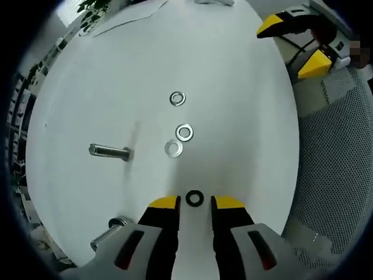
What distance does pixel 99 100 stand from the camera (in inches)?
5.81

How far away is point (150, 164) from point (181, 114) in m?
0.068

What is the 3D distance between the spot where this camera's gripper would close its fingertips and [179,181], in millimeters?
15

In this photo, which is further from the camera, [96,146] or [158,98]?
[158,98]

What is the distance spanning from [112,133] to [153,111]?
0.064m

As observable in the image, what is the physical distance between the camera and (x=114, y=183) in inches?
5.05

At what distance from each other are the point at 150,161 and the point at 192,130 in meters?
0.058

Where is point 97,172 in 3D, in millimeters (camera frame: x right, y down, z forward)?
(-134, 42, 131)

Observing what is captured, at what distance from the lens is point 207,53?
154mm

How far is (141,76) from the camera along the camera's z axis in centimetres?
15.0

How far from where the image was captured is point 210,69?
0.485 ft

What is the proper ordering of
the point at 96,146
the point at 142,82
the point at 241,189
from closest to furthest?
the point at 96,146
the point at 241,189
the point at 142,82

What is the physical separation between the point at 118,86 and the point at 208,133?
5.98 inches

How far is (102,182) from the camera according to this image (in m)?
0.129

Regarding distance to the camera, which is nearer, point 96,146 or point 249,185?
point 96,146

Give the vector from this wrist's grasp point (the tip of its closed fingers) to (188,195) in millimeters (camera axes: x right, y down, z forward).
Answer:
(-2, 8, 1)

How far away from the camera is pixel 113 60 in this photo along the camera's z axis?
162mm

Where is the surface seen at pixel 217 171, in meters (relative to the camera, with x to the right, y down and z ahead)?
(0.027, 0.032, 0.128)

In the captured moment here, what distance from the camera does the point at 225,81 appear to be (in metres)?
0.144

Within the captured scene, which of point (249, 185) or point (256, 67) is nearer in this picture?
point (249, 185)

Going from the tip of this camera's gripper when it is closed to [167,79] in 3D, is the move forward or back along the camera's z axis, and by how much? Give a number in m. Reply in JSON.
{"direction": "forward", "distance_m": 0.023}

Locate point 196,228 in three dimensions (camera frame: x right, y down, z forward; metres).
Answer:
(0.004, 0.102, 0.119)

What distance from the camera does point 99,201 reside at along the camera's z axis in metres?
0.125

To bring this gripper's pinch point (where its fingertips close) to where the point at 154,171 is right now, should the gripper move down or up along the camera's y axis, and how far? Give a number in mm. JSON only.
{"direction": "up", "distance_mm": 18}

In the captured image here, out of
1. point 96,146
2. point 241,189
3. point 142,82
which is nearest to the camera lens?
point 96,146

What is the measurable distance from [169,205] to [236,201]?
0.054 meters

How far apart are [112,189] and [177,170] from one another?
0.094 m
